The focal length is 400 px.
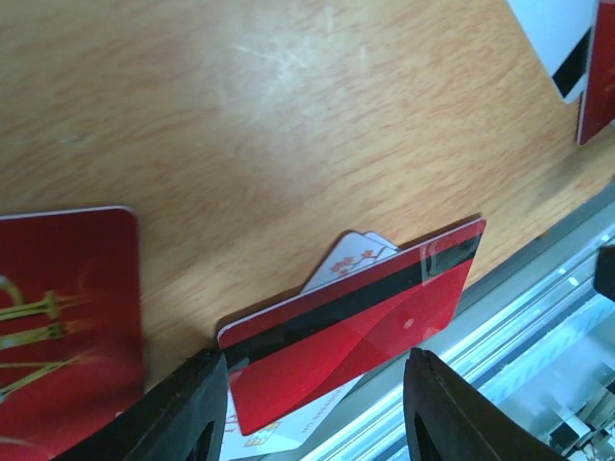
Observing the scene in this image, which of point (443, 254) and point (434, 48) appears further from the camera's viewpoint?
point (443, 254)

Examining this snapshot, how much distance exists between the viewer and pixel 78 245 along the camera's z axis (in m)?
0.062

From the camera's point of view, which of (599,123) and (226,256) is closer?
(226,256)

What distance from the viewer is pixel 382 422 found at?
0.597 feet

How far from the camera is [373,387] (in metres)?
0.169

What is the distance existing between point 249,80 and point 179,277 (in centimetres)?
3.9

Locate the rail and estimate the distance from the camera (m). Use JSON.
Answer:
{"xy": [563, 294], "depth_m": 0.208}

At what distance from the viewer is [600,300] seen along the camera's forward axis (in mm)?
249

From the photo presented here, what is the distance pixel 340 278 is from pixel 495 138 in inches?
2.10

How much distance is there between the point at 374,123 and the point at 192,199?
38 millimetres

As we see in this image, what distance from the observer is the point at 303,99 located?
0.068 m

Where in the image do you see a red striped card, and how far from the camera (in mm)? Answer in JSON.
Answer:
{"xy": [367, 318], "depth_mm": 119}

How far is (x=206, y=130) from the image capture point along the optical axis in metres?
0.062

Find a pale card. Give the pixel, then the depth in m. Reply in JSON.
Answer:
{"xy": [347, 263], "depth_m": 0.099}

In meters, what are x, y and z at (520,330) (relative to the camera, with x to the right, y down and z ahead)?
(0.111, 0.052, 0.207)

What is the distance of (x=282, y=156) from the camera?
72 millimetres

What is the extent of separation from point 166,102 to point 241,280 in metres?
0.041

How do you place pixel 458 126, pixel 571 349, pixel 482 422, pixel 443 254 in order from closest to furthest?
pixel 482 422 → pixel 458 126 → pixel 443 254 → pixel 571 349

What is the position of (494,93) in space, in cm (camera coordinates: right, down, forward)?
(4.3, -3.2, 9.1)

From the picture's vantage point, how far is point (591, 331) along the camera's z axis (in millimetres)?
289
